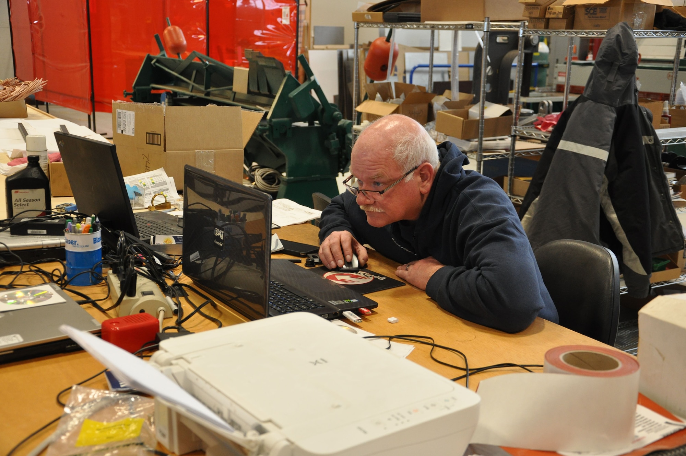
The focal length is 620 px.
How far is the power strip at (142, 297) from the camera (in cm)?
135.2
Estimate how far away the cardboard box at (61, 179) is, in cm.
240.6
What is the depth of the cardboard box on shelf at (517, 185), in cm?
327.9
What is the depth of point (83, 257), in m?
1.52
